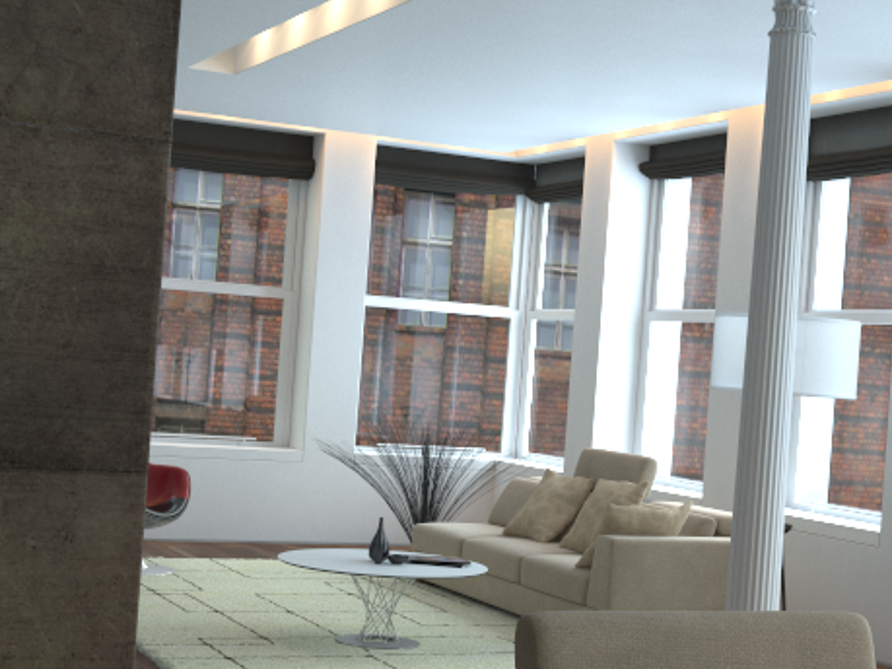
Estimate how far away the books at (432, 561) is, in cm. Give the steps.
Endpoints: (405, 558), (465, 564)
True size ≈ 29.8 cm
Size in pixels = √((465 - 405)² + (564 - 558)²) = 60 px
Focal length ≈ 1720 px
Distance = focal length × true size / size in pixels = 1720 × 29.8 / 60 = 854.3 cm
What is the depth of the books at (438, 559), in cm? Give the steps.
Endpoints: (402, 557), (468, 561)
True size ≈ 32.9 cm
Size in pixels = √((468 - 402)² + (561 - 557)²) = 66 px
Distance = focal length × true size / size in pixels = 1720 × 32.9 / 66 = 857.4 cm
